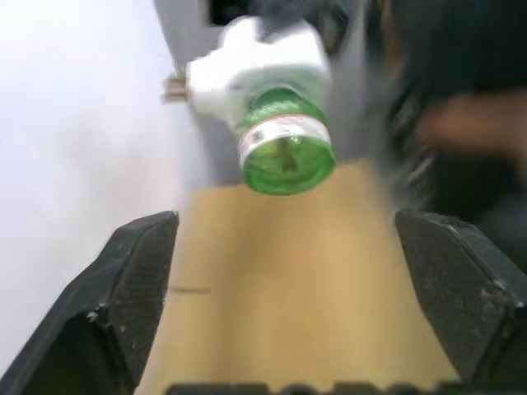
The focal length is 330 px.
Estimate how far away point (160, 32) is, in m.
0.640
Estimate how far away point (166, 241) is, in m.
0.092
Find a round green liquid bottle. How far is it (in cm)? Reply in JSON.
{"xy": [284, 147], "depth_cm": 13.1}
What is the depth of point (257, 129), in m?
0.132
